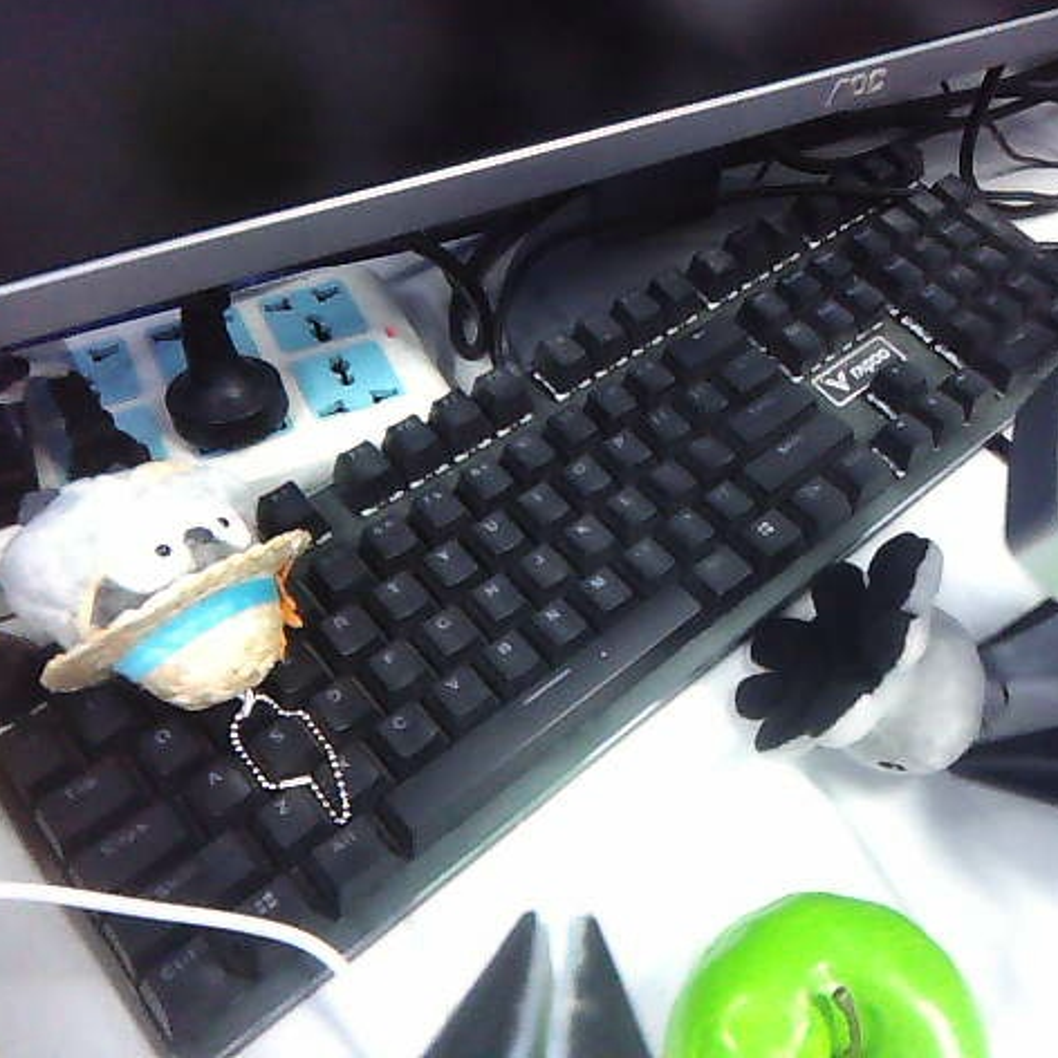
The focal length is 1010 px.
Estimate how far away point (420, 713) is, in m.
0.30
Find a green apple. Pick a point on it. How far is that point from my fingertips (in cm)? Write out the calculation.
Where the fingertips would meet: pixel (558, 930), depth ≈ 9.5 cm
Green apple: pixel (821, 973), depth ≈ 23.4 cm
Ahead = object depth - fingertip depth = 23.4 - 9.5 = 13.9 cm
Right of the fingertips ≈ 4.7 cm
Down from the fingertips ≈ 6.6 cm
Straight-line distance = √(ahead² + right² + down²) = √(13.9² + 4.7² + 6.6²) = 16.1 cm
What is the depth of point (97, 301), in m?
0.25
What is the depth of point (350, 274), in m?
0.43
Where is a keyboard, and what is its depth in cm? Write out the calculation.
Location: (545, 552)
Opposite edges: (466, 394), (645, 712)
Span in pixels = √((645 - 466)² + (712 - 394)²) = 365 px
True span ≈ 12.9 cm
Depth = focal length × true span / span in pixels = 1010 × 12.9 / 365 = 35.7 cm
